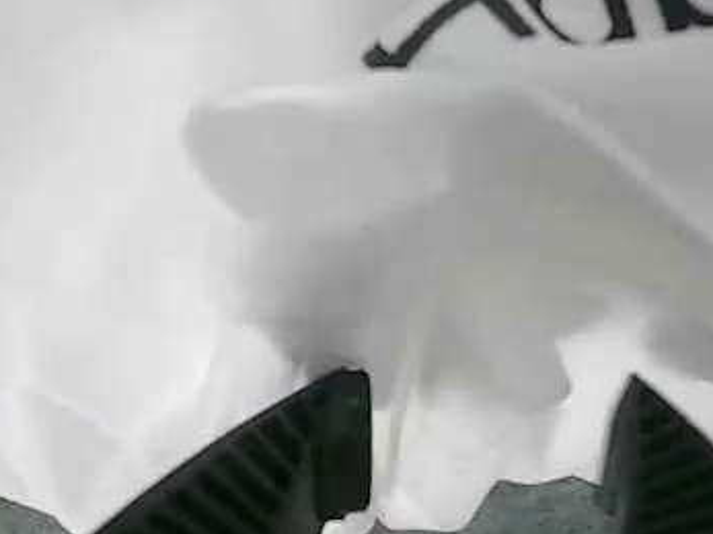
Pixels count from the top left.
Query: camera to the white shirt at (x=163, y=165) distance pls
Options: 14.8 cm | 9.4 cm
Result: 14.8 cm
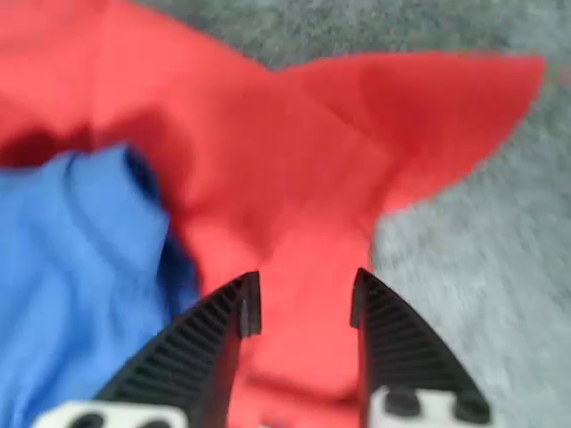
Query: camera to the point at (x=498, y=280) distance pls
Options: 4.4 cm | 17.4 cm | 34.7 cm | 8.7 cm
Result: 17.4 cm
